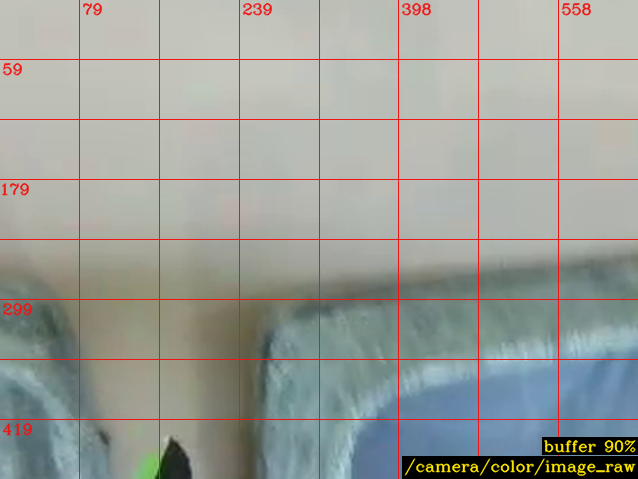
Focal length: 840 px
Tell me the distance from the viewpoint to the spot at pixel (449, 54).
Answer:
approximately 12.7 inches
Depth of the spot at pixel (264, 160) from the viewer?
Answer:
approximately 12.1 inches
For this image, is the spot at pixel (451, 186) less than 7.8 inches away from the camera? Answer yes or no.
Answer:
no
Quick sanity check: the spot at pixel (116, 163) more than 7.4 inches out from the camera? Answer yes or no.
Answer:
yes
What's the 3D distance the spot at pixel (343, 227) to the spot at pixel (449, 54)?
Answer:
approximately 3.2 inches
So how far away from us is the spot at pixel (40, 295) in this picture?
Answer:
approximately 11.4 inches
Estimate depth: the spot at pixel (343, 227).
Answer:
approximately 12.6 inches
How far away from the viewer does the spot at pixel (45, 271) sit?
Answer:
approximately 11.4 inches
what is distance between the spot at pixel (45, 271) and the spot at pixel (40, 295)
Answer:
approximately 0.3 inches
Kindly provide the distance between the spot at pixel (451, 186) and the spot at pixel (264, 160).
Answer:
approximately 3.0 inches
